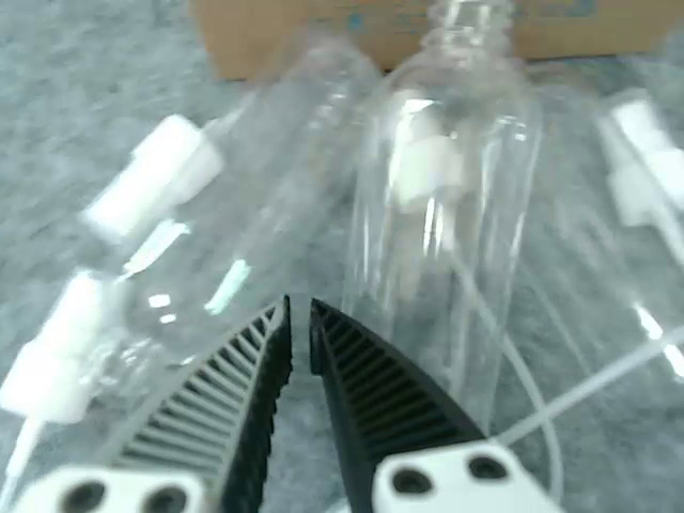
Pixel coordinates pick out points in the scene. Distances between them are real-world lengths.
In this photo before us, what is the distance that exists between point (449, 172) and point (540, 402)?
79 millimetres

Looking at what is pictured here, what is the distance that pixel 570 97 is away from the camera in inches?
7.16

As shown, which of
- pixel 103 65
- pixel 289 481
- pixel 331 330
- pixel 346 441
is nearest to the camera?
pixel 346 441

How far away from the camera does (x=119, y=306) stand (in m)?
0.16

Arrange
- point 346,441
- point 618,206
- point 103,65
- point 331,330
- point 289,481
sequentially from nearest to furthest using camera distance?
point 346,441, point 331,330, point 289,481, point 618,206, point 103,65

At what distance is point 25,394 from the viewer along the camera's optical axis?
132 millimetres

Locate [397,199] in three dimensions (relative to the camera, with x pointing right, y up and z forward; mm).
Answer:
(19, 20, 164)

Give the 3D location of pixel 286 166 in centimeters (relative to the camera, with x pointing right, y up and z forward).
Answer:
(-1.9, 3.4, 17.5)

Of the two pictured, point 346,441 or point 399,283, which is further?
point 399,283

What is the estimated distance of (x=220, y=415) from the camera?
9.1 centimetres

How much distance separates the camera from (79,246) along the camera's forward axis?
6.69 inches

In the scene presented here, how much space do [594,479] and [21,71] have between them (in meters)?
0.26

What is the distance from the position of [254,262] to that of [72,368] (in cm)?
6.2

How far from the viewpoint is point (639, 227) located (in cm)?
16.5

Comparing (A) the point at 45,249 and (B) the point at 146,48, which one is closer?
(A) the point at 45,249

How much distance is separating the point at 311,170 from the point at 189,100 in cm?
5.8

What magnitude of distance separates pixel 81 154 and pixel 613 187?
193 mm

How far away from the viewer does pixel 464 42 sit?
0.16 meters

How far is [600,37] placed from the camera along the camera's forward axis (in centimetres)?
16.4

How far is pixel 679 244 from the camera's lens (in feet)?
0.53

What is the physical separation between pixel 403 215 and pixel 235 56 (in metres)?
0.08

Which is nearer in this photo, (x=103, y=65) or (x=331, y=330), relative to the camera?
(x=331, y=330)

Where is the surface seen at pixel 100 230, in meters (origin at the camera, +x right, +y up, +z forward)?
(-0.085, 0.010, 0.171)
